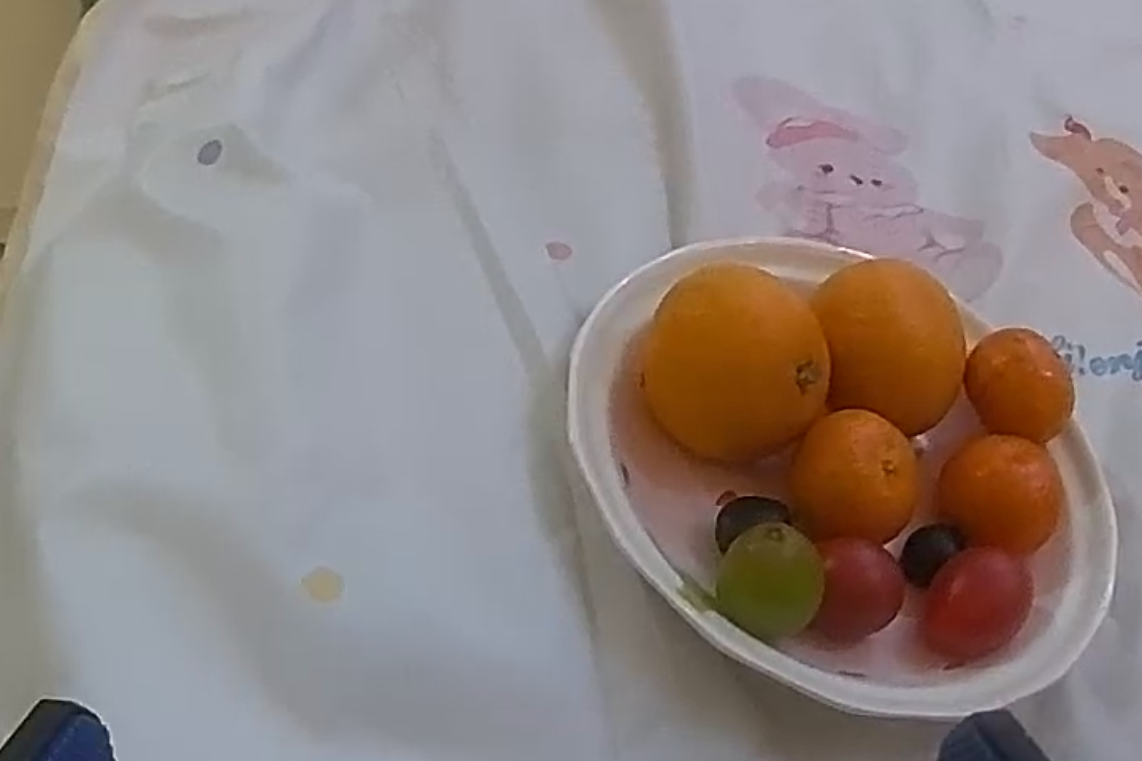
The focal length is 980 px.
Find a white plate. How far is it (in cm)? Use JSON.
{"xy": [652, 495], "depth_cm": 29.8}
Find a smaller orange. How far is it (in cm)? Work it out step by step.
Pixel: (854, 473)
Endpoints: (852, 536), (856, 409)
Apparent size = sqrt((856 - 852)^2 + (536 - 409)^2) = 127 px
Actual size: about 3.9 cm
Depth = focal length * actual size / apparent size = 980 * 3.9 / 127 = 30.1 cm
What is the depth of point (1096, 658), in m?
0.278
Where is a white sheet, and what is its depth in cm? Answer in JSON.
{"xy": [457, 29], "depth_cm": 44.5}
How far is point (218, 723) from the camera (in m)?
0.223
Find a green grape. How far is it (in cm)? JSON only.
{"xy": [766, 573], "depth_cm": 25.5}
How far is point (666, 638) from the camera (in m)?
0.267
